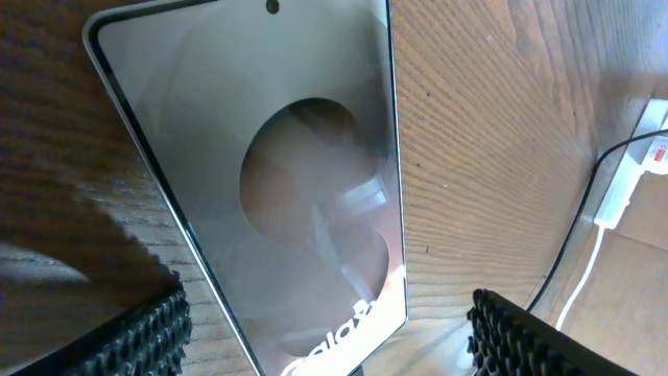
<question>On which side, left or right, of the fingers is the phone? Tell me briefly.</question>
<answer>Should be left.</answer>
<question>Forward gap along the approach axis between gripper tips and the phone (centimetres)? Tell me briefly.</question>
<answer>1.3 centimeters from the fingertips.</answer>
